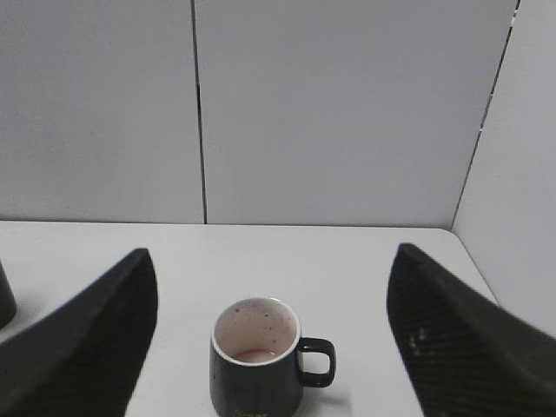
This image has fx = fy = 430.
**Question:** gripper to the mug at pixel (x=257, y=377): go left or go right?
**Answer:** left

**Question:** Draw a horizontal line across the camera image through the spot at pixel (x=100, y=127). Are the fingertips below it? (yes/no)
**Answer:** yes

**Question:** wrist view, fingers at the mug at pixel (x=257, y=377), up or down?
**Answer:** down

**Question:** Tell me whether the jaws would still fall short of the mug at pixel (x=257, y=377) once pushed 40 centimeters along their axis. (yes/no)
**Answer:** no

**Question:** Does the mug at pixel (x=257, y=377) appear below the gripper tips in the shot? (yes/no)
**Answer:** yes

